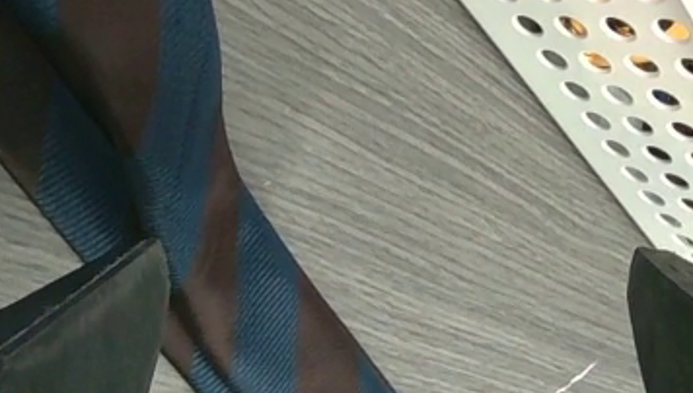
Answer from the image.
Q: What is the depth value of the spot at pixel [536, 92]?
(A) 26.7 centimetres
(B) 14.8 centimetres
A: A
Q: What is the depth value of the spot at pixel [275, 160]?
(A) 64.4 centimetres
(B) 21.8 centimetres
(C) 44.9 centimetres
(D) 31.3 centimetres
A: B
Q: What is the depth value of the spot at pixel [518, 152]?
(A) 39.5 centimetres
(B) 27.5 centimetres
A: B
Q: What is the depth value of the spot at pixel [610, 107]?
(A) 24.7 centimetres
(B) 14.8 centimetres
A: A
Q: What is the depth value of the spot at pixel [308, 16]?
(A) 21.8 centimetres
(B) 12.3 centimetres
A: A
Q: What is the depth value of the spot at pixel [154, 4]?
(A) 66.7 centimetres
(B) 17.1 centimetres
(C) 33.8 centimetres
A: B
